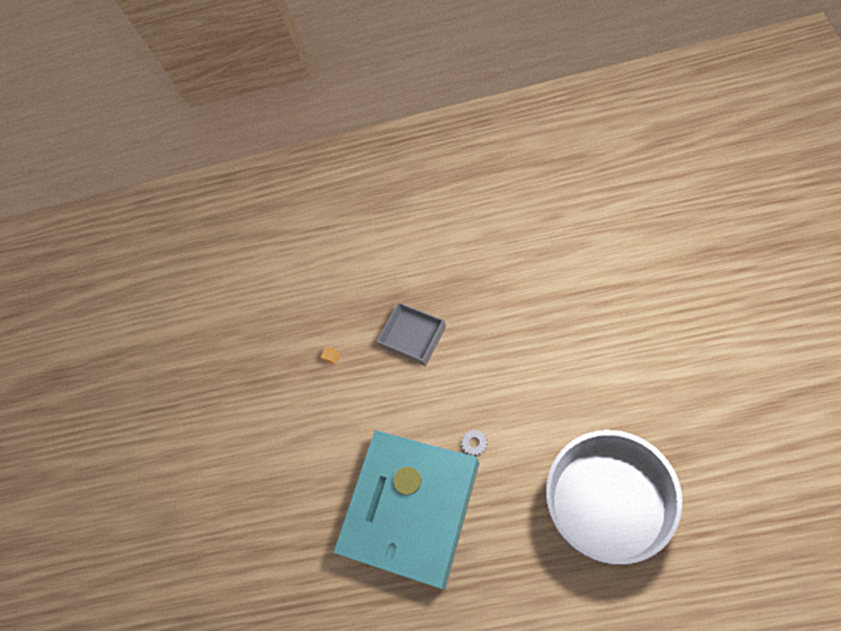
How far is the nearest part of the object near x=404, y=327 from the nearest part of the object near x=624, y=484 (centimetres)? about 22 centimeters
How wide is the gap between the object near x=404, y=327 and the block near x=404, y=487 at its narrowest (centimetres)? about 11 centimeters
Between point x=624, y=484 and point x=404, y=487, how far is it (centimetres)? about 27 centimeters
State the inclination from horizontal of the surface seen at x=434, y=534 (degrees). about 0 deg
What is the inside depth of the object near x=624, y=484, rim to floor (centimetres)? about 7 centimeters
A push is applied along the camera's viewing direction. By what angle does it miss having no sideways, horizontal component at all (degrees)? about 27 deg
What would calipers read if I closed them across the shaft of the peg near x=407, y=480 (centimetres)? about 3 centimeters
